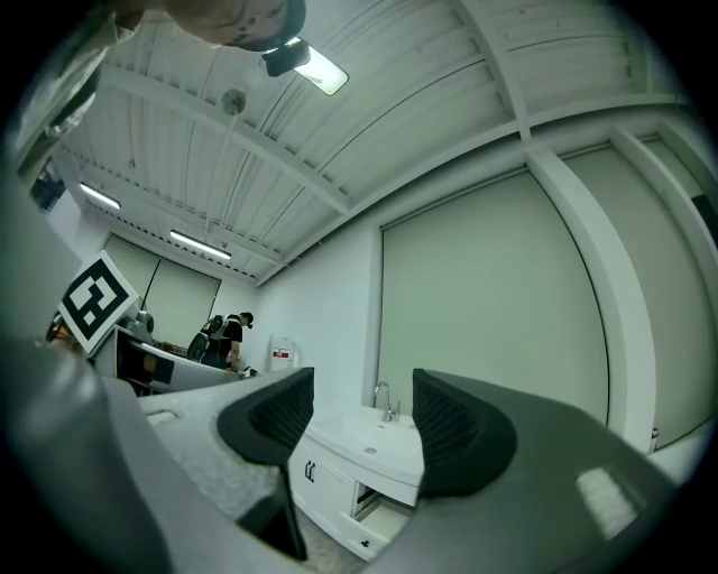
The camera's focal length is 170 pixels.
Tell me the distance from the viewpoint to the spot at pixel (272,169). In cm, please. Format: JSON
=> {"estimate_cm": 147.8}
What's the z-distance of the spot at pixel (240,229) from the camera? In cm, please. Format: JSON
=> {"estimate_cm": 239.1}
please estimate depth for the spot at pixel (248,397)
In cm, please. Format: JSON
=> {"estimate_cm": 4.7}
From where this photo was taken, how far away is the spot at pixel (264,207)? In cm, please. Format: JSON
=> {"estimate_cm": 198.5}
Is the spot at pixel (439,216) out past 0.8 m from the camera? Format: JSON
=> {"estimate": true}
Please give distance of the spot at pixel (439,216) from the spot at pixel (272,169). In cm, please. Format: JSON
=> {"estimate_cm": 175.2}
